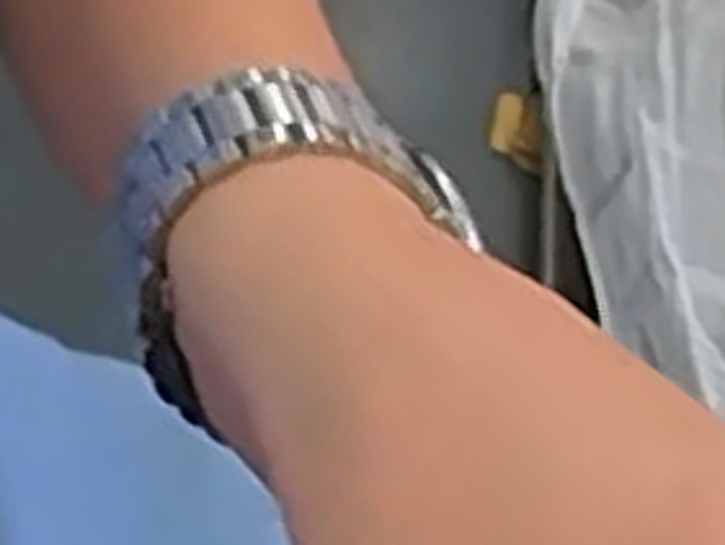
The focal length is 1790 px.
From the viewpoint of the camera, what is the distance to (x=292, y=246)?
0.854 ft

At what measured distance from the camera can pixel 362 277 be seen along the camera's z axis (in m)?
0.255

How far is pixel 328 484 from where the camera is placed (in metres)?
0.239

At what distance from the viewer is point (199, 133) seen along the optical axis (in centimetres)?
28.7

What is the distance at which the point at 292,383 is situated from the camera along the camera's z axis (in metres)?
0.250

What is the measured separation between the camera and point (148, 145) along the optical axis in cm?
29.2

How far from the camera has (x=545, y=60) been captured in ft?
1.593
